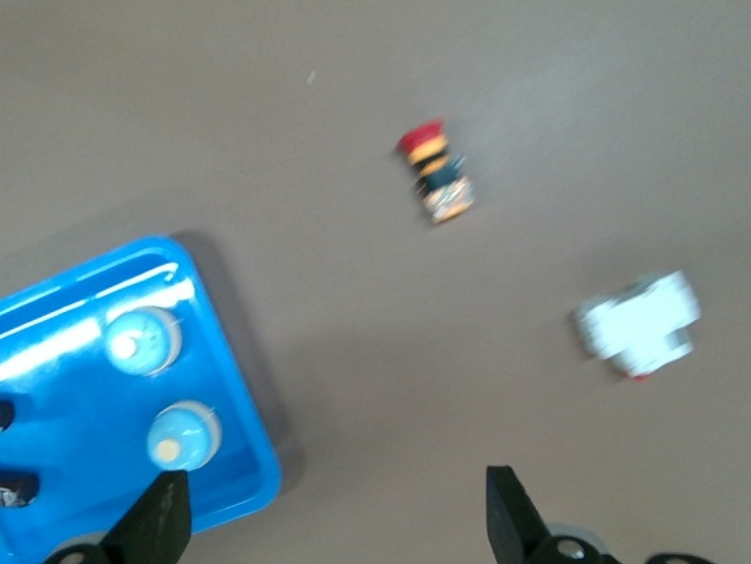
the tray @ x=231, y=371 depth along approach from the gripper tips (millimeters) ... 272
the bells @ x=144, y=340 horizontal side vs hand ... left
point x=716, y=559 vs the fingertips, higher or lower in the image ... lower
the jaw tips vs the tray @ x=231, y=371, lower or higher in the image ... lower
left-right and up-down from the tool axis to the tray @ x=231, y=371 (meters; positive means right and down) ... (-0.107, 0.040)
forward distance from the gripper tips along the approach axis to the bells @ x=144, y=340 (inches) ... 10.7
